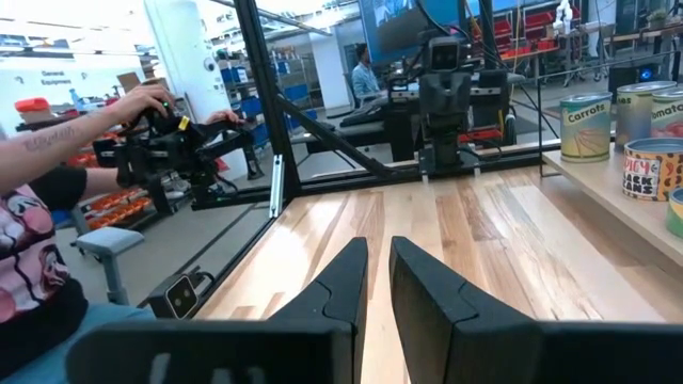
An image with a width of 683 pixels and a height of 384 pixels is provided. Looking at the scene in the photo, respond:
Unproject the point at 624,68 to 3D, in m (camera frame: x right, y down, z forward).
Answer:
(3.007, -1.323, 3.669)

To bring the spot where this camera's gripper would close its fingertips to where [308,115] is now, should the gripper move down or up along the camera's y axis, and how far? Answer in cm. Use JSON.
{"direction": "up", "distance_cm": 18.4}

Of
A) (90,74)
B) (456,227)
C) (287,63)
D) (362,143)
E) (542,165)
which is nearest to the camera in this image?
(456,227)

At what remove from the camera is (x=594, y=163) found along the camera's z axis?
52.5 centimetres

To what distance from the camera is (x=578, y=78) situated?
12.887 ft

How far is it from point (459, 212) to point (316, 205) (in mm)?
304

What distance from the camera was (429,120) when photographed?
0.710 meters

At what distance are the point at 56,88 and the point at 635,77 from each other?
590.2 cm

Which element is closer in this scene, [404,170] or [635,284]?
[635,284]

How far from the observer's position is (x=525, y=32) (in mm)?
3933

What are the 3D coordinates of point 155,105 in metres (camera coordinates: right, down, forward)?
(-0.401, -0.185, 0.728)

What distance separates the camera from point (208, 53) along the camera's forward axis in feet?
11.479

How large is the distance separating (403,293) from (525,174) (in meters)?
0.662

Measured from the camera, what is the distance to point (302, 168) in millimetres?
965

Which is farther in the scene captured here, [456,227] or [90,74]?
[90,74]

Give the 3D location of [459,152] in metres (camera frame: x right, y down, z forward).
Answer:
(0.245, -0.086, 0.739)

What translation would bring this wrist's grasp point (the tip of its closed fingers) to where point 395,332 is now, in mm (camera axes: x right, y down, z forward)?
(39, 119, 228)

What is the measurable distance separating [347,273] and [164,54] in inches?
158.23

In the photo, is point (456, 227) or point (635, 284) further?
point (456, 227)

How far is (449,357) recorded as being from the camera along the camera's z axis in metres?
0.061

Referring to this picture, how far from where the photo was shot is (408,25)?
1177 millimetres

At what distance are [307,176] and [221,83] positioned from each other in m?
3.130

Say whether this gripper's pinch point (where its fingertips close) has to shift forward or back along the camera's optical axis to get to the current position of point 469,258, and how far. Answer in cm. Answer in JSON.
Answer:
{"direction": "forward", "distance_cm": 32.0}

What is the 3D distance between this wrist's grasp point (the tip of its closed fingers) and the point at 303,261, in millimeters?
419

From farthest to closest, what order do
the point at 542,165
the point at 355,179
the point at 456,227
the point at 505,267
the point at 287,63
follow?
the point at 287,63 > the point at 355,179 > the point at 542,165 > the point at 456,227 > the point at 505,267

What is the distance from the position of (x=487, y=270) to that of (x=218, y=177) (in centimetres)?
69.5

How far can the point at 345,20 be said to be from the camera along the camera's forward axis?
14.008 ft
